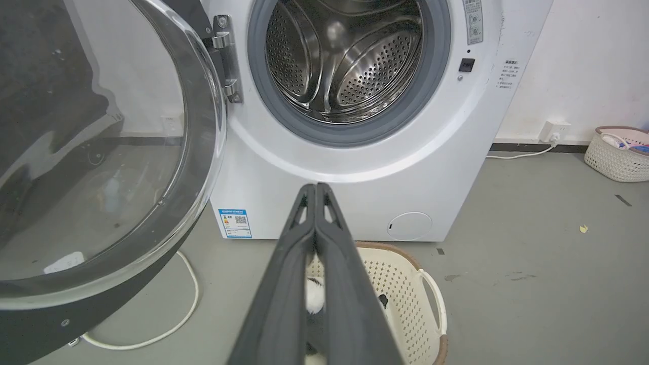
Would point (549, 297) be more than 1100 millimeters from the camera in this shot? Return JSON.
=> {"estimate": false}
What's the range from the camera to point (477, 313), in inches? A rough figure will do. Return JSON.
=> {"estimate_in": 22}
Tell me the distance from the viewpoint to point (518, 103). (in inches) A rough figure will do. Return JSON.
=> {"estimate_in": 38}
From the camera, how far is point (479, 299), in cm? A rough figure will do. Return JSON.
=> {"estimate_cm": 57}
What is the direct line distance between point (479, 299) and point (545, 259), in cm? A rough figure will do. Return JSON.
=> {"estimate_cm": 27}
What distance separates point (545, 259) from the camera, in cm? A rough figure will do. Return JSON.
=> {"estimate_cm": 66}
